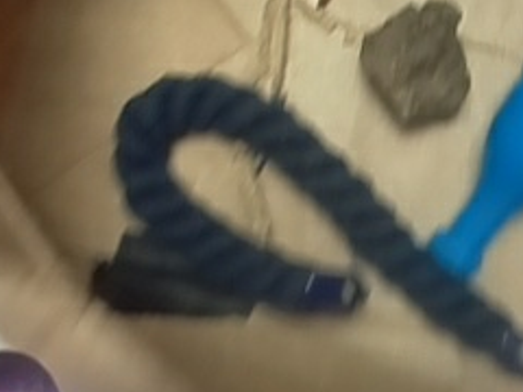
### 3 in wide hole, the rock pass or not
Yes

### What's the camera's distance to the rock? In inches, please.
9.6 in

